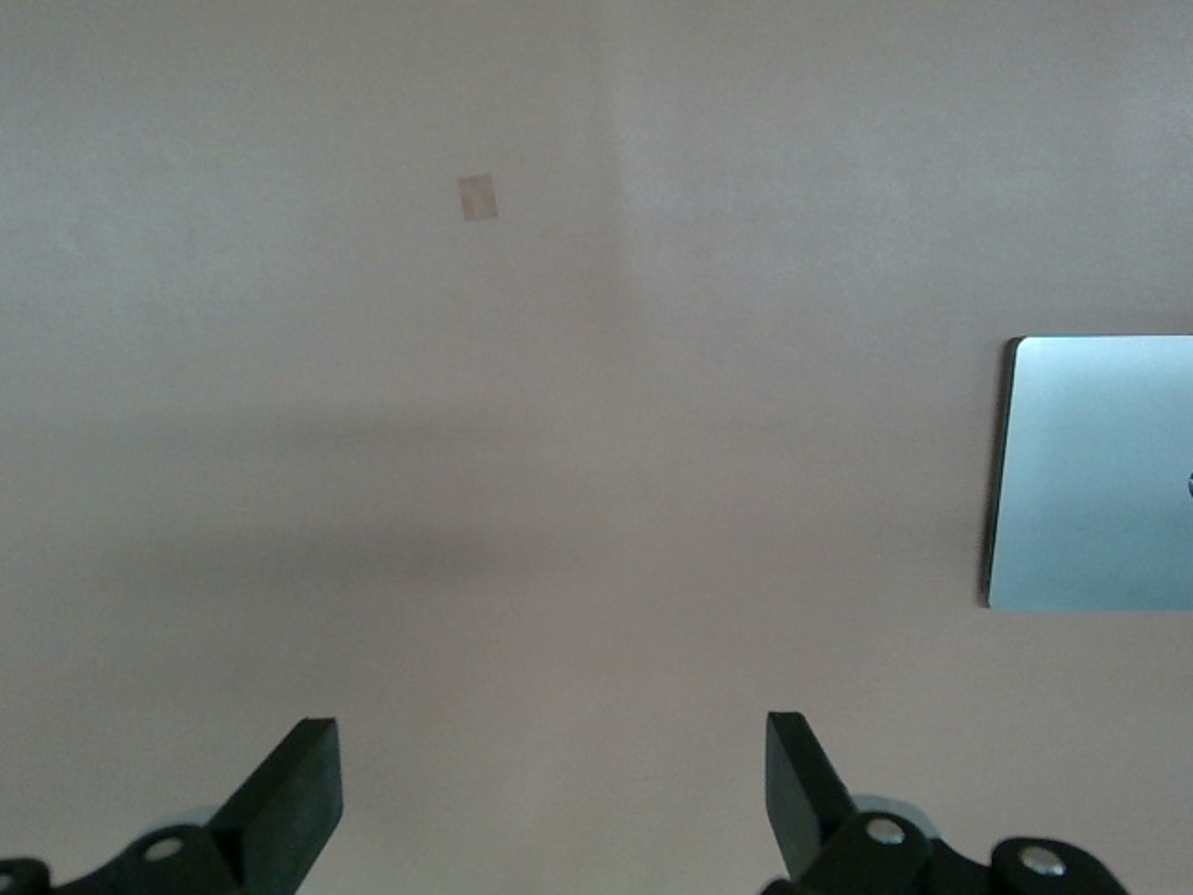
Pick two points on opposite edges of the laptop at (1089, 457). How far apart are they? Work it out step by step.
Actual size ≈ 21.0 cm
Endpoints: (1089, 336), (1089, 608)
Apparent size = 608 - 336 = 272 px
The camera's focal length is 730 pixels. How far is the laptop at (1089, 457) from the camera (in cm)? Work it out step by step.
Depth = focal length · actual size / apparent size = 730 · 21.0 / 272 = 56.4 cm
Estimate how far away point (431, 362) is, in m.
0.53
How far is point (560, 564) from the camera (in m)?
0.56
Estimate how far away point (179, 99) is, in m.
0.49
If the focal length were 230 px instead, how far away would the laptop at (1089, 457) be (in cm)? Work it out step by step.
Depth = focal length · actual size / apparent size = 230 · 21.0 / 272 = 17.8 cm
